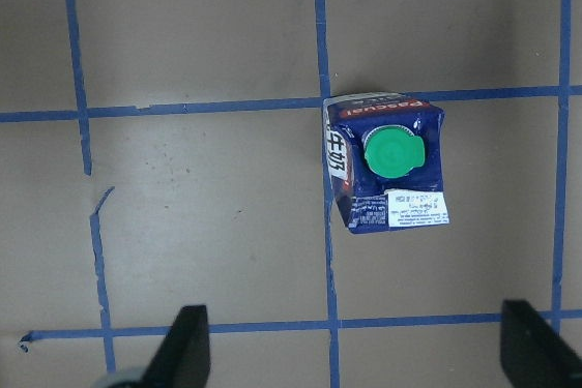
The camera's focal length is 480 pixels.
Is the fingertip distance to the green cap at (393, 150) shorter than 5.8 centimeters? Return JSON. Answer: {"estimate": false}
